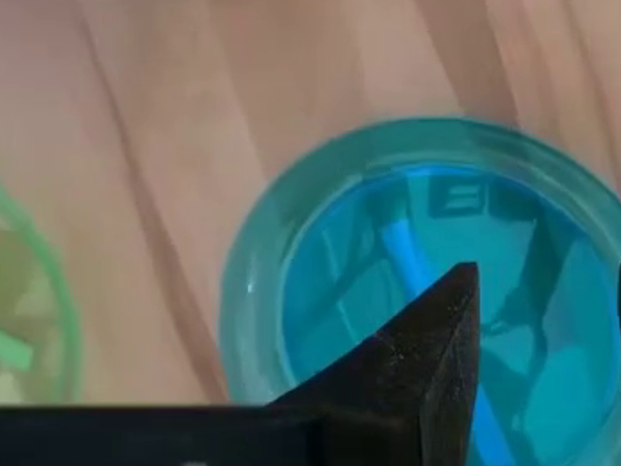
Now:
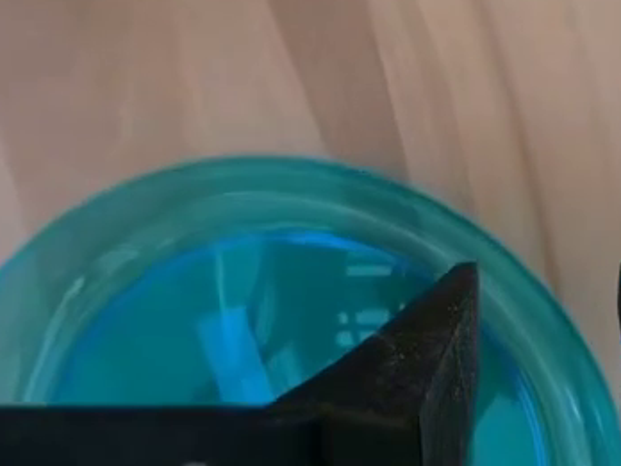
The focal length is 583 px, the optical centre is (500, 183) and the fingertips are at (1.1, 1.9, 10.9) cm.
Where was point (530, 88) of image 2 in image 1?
[601, 48]
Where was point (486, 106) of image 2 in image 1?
[569, 63]
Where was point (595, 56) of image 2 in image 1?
out of view
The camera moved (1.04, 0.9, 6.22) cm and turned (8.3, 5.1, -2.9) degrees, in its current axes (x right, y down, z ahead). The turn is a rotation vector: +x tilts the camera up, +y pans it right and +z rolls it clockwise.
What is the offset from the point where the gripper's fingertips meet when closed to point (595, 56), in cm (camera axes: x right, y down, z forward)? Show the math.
Match in image 1: out of view, so can't triangulate
Estimated depth ≈ 13.9 cm
Right of the camera = (x - centre x) · depth / focal length = (595 - 500) · 13.9 / 583 = 2.3 cm
Down from the camera = (y - centre y) · depth / focal length = (56 - 183) · 13.9 / 583 = -3.0 cm
From the fingertips = (right, down, depth) - fingertips = (2.3, -3.0, 13.9) - (1.1, 1.9, 10.9) = (1.2, -4.9, 3.0) cm
Between the fingers? no
